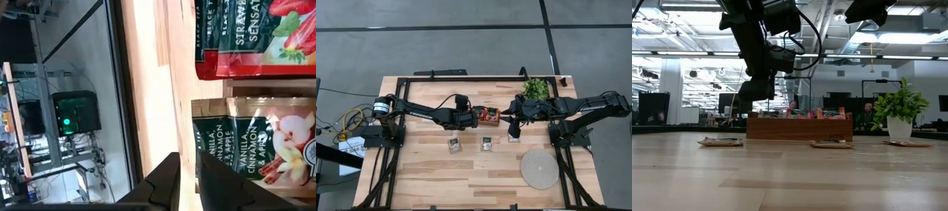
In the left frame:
Operator: How far must the end effector travel sideways and vertically to aim directly at the red strawberry sachet located at (282,34)? Report lengths in cm.
Robot: Right: 4.6 centimetres, up: 6.0 centimetres
Operator: Sideways adjustment for the beige vanilla-cinnamon-apple sachet located at (276,149)? Report lengths in cm.
Robot: Right: 5.2 centimetres
Operator: Say the depth of the beige vanilla-cinnamon-apple sachet located at (276,149). Report lengths in cm.
Robot: 12.6 centimetres
Operator: How far forward is the red strawberry sachet located at (282,34), measured from the fingertips along where the gripper points? Report lengths in cm.
Robot: 2.0 centimetres
